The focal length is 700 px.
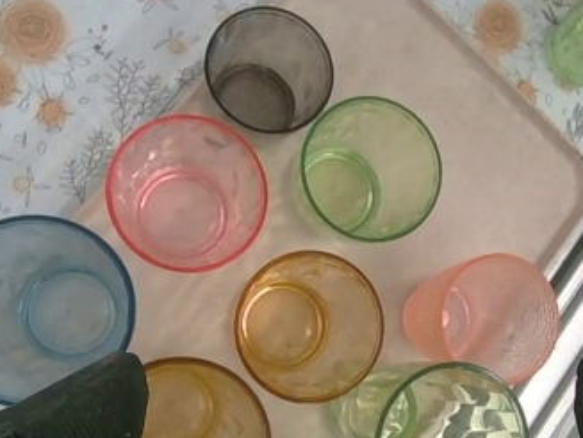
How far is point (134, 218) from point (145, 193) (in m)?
0.019

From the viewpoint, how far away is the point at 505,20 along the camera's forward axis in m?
0.531

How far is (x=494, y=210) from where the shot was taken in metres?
0.505

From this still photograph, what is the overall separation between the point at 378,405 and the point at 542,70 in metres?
0.320

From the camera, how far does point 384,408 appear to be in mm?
328

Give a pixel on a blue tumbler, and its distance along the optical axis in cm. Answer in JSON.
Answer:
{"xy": [29, 308], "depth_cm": 43.5}

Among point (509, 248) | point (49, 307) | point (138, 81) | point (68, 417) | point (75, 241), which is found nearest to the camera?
point (68, 417)

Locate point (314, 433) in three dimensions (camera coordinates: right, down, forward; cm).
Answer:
(1.6, 14.5, 46.0)

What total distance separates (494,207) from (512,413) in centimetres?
20.0

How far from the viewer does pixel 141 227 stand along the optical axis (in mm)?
453

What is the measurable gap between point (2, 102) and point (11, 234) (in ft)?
0.552

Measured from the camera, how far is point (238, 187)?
435mm

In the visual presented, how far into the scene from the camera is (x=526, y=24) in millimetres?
534

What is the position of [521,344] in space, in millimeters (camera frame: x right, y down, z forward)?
(133, 73, 391)

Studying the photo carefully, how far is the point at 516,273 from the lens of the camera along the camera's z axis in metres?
0.396

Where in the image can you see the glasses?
(307, 324)

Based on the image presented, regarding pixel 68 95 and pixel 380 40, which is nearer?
pixel 68 95

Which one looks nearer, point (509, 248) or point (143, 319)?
point (143, 319)

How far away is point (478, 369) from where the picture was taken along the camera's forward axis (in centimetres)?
33.9
